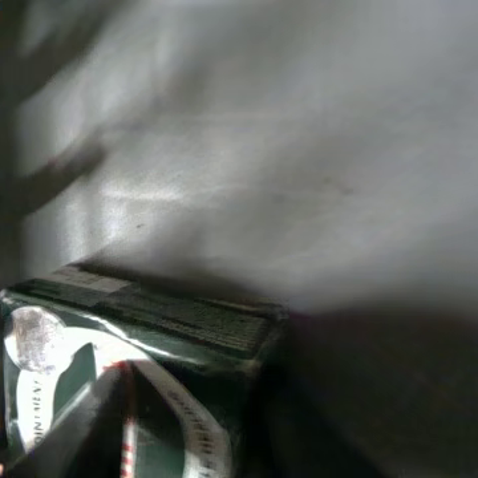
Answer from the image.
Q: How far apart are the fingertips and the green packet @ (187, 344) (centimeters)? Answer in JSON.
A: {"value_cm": 1.8}
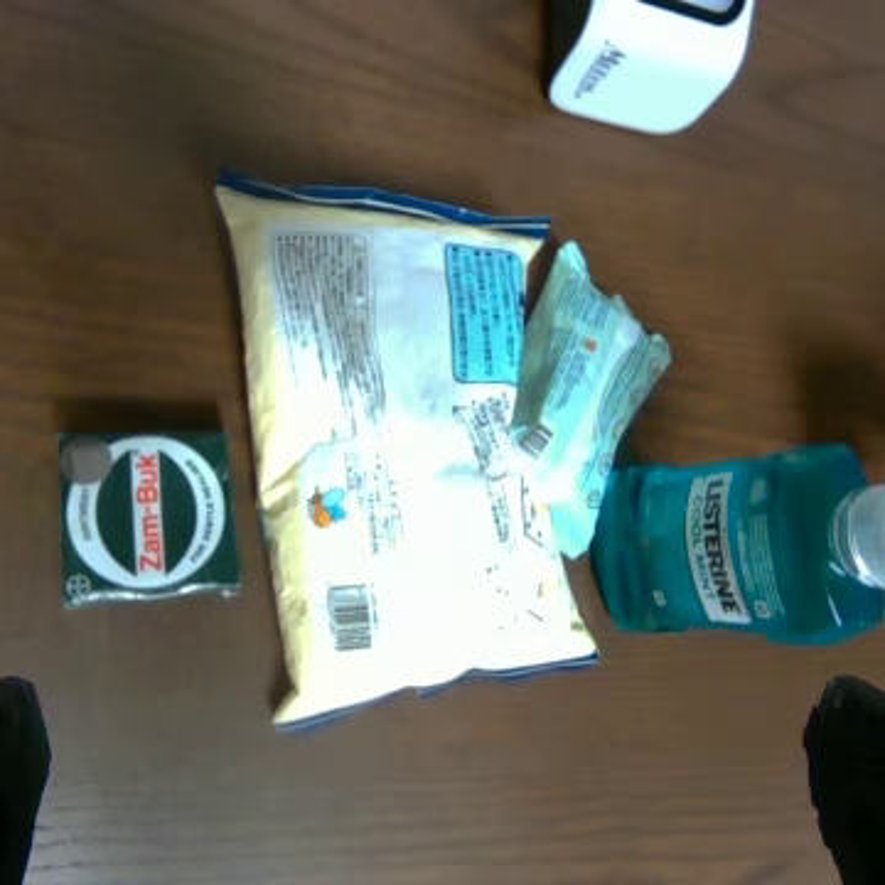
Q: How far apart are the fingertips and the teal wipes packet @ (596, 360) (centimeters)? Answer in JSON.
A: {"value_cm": 28.6}
